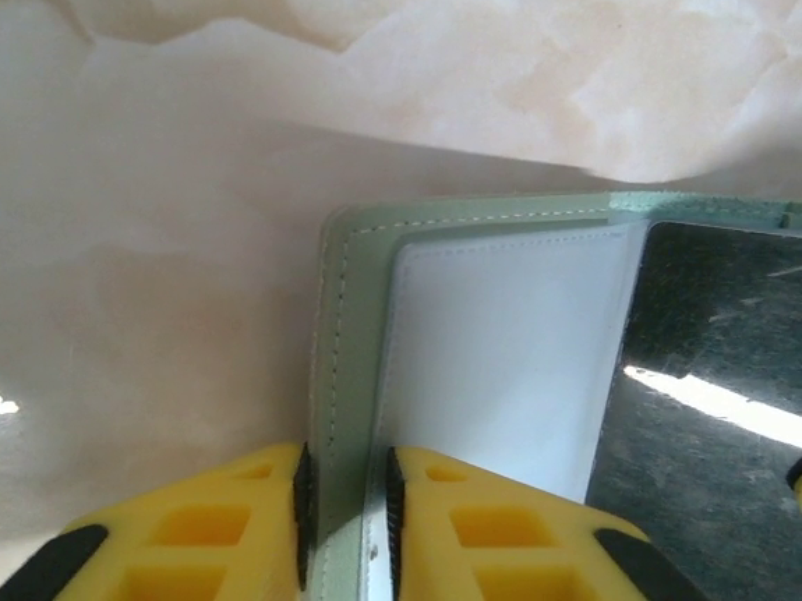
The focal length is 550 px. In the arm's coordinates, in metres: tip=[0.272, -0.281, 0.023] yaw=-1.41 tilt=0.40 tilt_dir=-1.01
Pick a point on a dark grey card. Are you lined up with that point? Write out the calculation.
Dark grey card: pixel (700, 437)
Where the gripper would land: (351, 471)
Offset right in the image ≈ 0.063 m
Offset up in the image ≈ 0.002 m
Image right, in the arm's axes = (cos(yaw), sin(yaw)) = (cos(-1.41), sin(-1.41)) = (0.160, -0.987)
Image up, in the arm's axes = (-sin(yaw), cos(yaw)) = (0.987, 0.160)
Move = offset right · image right + offset up · image up = 0.063 · (0.160, -0.987) + 0.002 · (0.987, 0.160) = (0.012, -0.062) m
Target = tip + move = (0.272, -0.281) + (0.012, -0.062) = (0.284, -0.343) m
Length of the move = √(0.012² + (-0.062)²) = 0.063 m
Lined up (within 0.02 m)? 0.063 ≥ 0.02, so no
